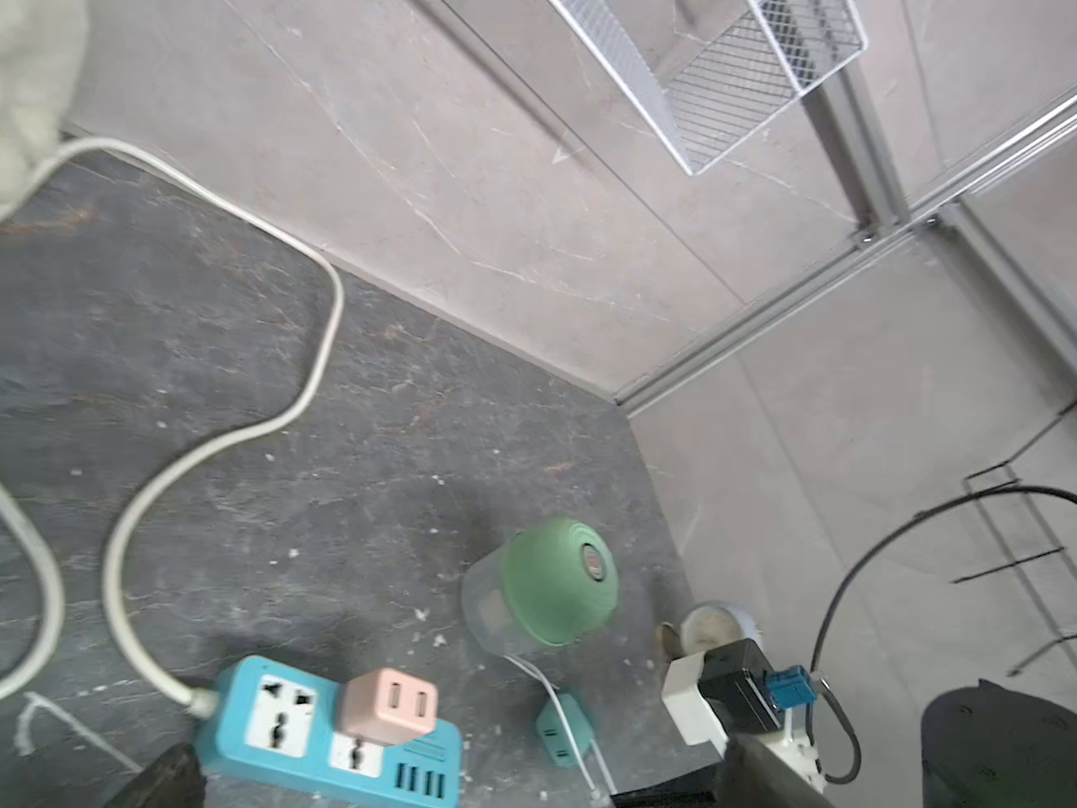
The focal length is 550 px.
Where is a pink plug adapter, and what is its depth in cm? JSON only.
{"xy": [385, 700], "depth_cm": 29.1}
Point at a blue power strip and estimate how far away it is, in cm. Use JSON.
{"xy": [271, 738], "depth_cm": 28.5}
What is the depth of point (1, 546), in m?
0.267
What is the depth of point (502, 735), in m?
0.431
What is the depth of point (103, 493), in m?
0.309
